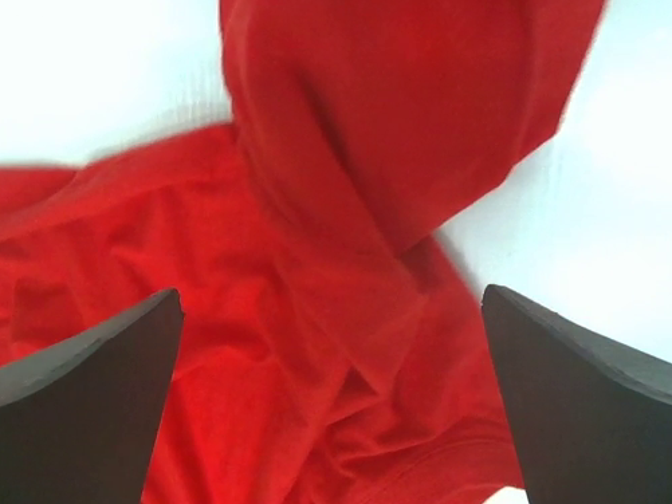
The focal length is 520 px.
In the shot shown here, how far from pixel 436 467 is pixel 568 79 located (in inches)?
7.04

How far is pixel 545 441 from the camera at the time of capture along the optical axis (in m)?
0.110

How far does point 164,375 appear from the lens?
13.6 centimetres

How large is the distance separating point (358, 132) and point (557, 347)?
0.368ft

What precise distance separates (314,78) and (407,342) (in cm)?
10.7

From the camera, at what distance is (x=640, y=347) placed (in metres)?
0.218

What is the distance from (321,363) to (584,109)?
143 millimetres

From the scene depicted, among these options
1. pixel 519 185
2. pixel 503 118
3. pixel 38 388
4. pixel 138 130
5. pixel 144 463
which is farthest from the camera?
pixel 138 130

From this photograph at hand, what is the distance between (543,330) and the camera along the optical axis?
0.359ft

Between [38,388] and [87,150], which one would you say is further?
[87,150]

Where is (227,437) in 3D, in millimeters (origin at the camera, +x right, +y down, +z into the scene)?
(-56, 95, 271)

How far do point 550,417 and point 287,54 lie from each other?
0.142 m

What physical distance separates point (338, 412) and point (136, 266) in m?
0.118

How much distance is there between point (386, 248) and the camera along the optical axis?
0.193 metres

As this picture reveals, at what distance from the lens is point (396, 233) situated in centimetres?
20.6

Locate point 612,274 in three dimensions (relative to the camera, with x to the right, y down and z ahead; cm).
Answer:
(11.1, 0.9, 21.0)

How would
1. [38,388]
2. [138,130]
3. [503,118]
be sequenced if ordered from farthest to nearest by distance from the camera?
[138,130]
[503,118]
[38,388]

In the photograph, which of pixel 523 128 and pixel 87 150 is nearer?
pixel 523 128

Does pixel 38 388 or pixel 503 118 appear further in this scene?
pixel 503 118

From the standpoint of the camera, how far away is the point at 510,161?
0.635 feet

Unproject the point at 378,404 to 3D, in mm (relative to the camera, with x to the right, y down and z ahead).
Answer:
(20, 70, 242)

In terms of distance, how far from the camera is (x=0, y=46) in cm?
23.6

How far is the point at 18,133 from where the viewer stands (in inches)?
9.86
